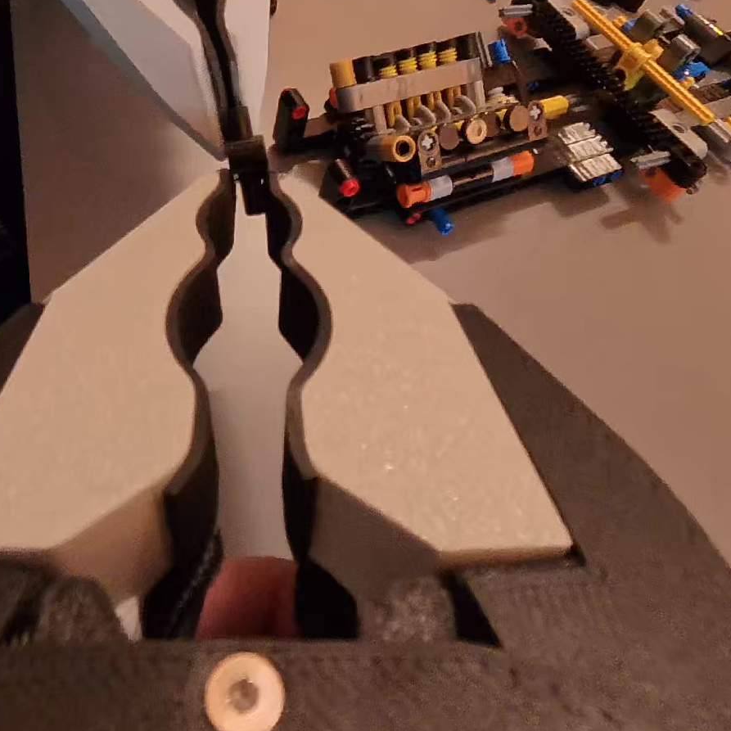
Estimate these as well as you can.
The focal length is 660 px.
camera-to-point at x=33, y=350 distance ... 8.0 centimetres
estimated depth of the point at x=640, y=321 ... 23.0 centimetres
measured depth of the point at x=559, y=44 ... 25.3 centimetres
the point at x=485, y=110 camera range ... 20.6 centimetres
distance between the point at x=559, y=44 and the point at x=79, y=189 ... 19.0 centimetres
